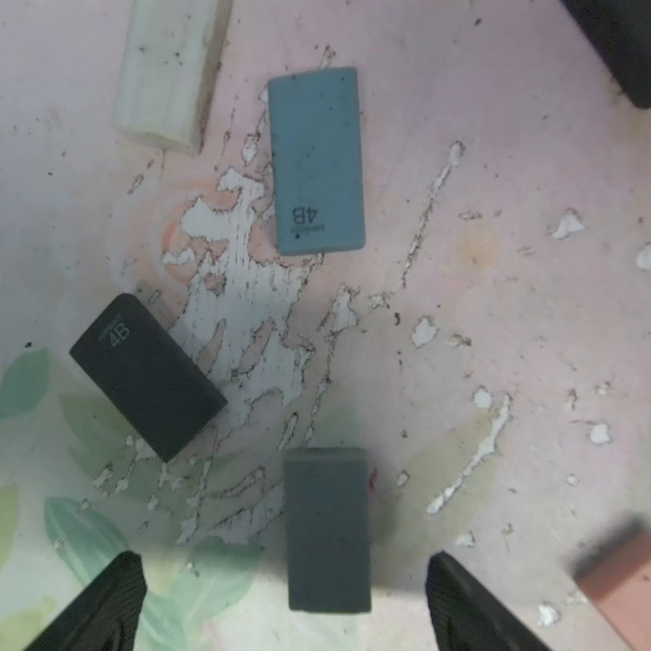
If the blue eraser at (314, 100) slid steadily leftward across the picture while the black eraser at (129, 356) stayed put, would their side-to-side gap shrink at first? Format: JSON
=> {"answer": "yes"}
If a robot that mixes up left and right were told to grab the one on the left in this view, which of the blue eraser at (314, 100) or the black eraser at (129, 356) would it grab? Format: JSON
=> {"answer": "the blue eraser"}
